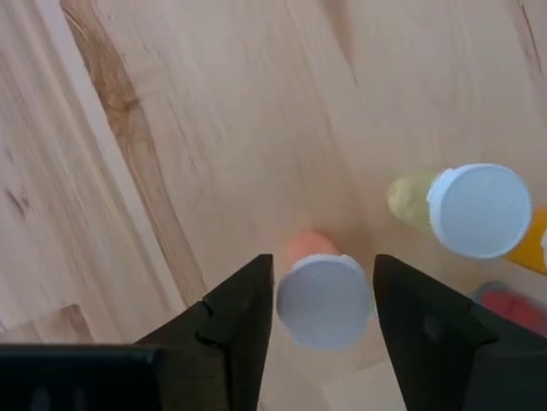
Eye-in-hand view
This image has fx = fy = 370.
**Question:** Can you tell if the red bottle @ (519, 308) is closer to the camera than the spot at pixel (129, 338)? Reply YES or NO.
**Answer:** YES.

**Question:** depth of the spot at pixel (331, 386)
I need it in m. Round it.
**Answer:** 0.17

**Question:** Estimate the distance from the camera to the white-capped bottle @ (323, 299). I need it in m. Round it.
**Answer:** 0.10

